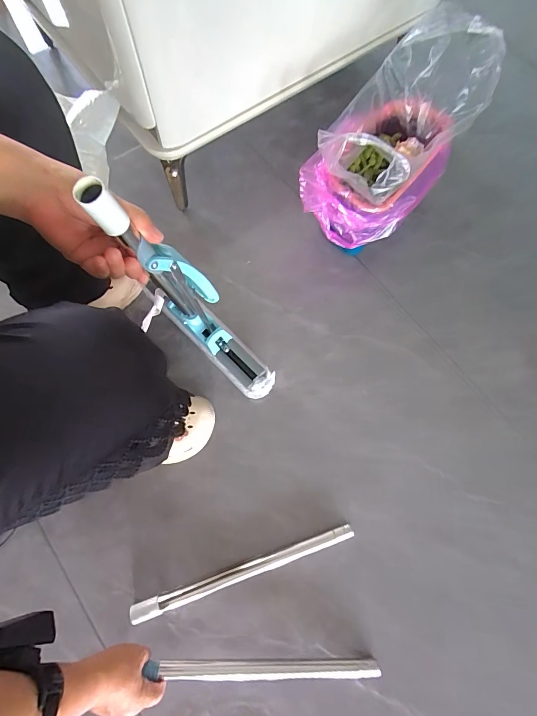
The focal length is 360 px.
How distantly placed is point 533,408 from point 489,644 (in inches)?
16.02

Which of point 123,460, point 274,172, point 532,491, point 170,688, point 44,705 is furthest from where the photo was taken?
point 274,172

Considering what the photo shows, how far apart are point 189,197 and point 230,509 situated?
652 mm

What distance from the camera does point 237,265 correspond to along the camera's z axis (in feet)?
2.435

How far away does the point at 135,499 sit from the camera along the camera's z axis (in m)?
0.590

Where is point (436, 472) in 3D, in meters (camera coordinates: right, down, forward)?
(0.295, 0.203, 0.644)

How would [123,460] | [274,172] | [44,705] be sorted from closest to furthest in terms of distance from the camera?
[123,460]
[44,705]
[274,172]

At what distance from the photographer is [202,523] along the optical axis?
58.9 cm

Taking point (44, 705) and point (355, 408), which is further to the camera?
point (355, 408)

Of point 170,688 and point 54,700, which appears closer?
point 54,700

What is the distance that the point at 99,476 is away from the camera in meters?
0.233

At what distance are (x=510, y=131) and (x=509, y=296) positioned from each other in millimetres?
433

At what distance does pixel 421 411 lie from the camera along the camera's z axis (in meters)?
0.679

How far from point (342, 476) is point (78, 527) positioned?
0.448 metres

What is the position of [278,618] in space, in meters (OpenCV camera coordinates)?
(0.014, 0.406, 0.556)

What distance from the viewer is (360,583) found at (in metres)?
0.581

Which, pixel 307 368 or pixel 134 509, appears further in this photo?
pixel 307 368

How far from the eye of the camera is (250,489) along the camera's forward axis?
620 millimetres

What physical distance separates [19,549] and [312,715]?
516mm

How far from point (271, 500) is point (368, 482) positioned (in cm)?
17.2

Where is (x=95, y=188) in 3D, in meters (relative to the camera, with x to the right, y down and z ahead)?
(-0.132, -0.129, 0.273)

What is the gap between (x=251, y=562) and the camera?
56.8cm

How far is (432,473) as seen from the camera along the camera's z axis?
0.642 m
